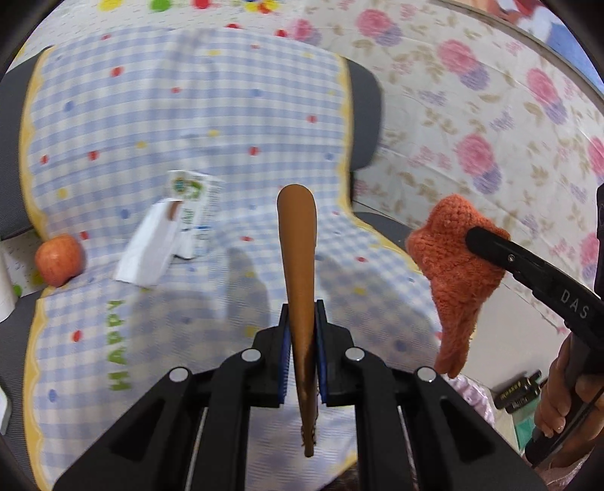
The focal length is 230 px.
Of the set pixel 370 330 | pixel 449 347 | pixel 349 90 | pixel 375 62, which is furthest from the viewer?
pixel 375 62

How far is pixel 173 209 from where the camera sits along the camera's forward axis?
0.260 m

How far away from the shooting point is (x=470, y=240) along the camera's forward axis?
0.421 ft

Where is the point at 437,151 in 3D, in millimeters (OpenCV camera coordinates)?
(350, -267, 483)

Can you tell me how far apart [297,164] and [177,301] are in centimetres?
30.6

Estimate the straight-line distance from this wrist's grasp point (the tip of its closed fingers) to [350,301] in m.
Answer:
0.149

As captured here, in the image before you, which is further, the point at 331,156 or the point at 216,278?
the point at 331,156

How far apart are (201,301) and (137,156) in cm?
20.6

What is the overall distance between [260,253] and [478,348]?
0.411 meters

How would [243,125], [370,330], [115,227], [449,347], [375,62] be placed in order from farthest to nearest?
[375,62]
[243,125]
[115,227]
[370,330]
[449,347]

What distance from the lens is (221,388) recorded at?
0.201 feet

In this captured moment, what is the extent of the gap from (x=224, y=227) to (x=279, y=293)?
16.8cm

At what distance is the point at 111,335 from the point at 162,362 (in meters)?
0.071

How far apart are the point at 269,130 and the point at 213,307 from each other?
11.06 inches

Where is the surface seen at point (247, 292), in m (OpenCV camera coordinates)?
(-0.057, 0.040, 0.242)

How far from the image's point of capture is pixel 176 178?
25.8 cm

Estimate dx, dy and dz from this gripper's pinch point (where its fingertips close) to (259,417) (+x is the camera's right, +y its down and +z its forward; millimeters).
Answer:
(-31, 83, 8)

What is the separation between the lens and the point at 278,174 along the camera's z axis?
388 millimetres

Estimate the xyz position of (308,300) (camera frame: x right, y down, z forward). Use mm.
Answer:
(3, 21, 103)

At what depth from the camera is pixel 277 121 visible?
1.102 feet

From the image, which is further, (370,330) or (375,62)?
(375,62)

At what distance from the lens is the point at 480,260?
0.415 ft

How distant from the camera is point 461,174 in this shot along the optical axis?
468mm

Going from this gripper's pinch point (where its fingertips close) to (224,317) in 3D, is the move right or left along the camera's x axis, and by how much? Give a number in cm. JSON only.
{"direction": "left", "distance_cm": 7.5}

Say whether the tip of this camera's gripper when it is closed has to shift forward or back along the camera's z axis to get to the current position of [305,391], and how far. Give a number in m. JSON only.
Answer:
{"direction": "back", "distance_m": 0.039}

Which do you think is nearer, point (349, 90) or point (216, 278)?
point (216, 278)

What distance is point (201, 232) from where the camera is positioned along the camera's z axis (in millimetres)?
277
